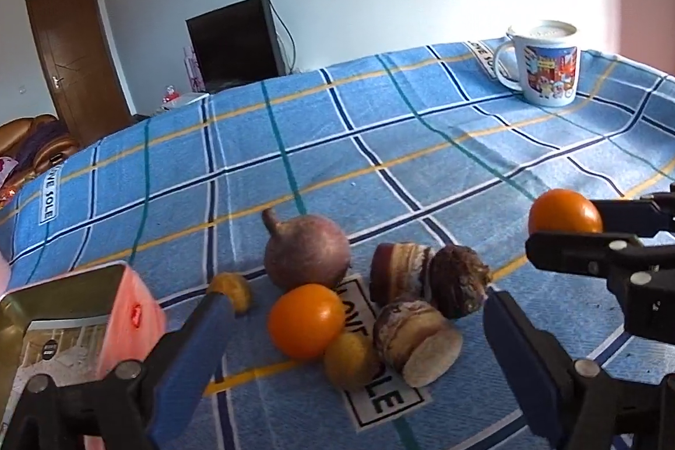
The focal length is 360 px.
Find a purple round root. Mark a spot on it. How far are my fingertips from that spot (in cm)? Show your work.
Where the fingertips would meet: at (356, 292), depth ≈ 13.1 cm
Purple round root: at (306, 250), depth ≈ 18.6 cm
Forward = object depth − fingertip depth = 18.6 − 13.1 = 5.5 cm
Right of the fingertips ≈ -2.7 cm
Down from the fingertips ≈ -0.8 cm
Straight-line distance = √(forward² + right² + down²) = √(5.5² + (-2.7)² + (-0.8)²) = 6.2 cm
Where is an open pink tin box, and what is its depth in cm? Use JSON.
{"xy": [70, 360], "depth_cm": 16.9}
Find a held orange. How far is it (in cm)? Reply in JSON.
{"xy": [565, 210], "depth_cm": 14.2}
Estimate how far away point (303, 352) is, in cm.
15.8
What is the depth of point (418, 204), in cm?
26.7
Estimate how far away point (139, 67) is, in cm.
305.7
